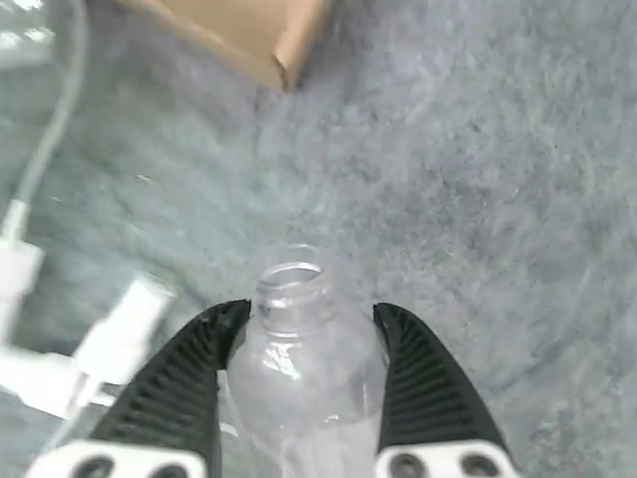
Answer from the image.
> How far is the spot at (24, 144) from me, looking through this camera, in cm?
18.9 cm
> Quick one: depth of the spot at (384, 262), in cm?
20.7 cm
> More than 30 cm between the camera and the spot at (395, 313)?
nope
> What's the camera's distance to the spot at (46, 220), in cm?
19.7 cm
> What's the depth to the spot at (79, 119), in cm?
19.0 cm
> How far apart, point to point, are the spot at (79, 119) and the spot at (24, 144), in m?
0.025 m
